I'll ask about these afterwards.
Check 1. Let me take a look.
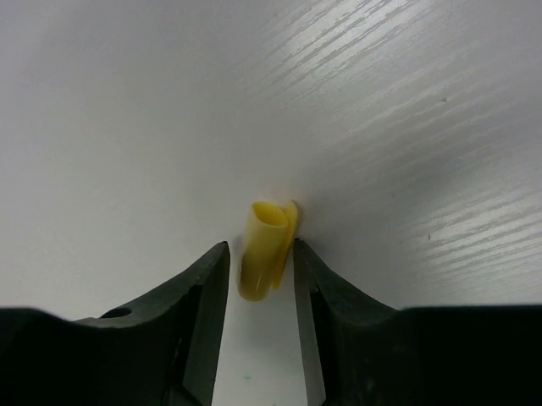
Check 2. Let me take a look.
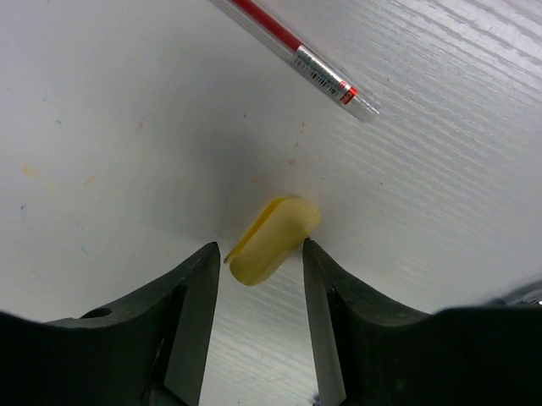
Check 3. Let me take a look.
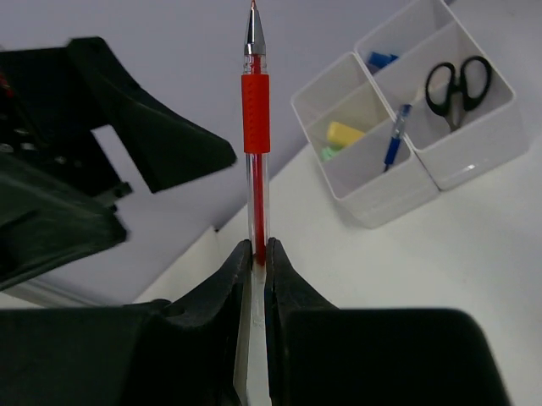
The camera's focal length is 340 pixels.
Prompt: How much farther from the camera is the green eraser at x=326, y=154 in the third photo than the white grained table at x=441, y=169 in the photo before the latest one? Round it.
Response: 27 cm

